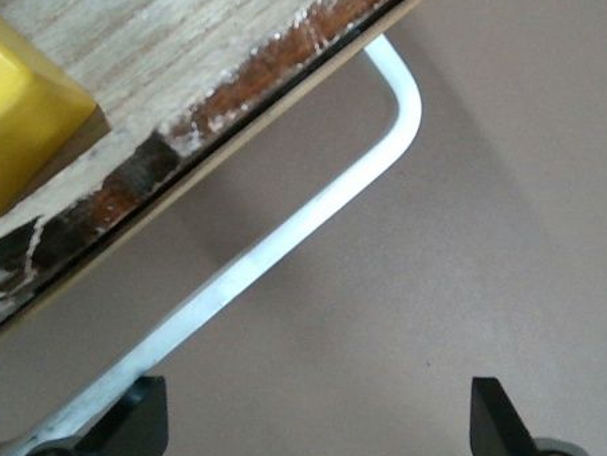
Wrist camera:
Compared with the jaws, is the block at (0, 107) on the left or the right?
Left
